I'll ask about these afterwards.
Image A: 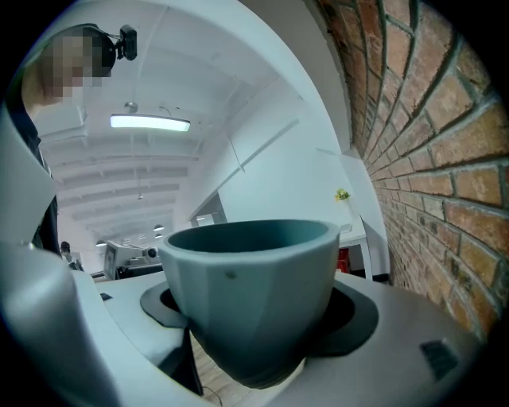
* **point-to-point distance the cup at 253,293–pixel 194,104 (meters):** 2.32
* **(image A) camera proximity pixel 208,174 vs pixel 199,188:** pixel 208,174
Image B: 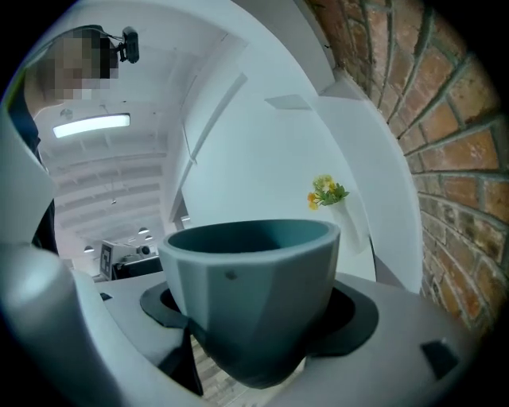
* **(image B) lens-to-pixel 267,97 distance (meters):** 0.51
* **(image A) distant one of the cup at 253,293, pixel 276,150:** pixel 276,150
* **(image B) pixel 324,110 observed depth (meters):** 0.36
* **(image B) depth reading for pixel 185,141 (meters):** 1.43
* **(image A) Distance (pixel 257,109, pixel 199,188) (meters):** 2.44
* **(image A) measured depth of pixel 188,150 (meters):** 2.41
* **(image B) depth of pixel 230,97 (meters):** 0.87
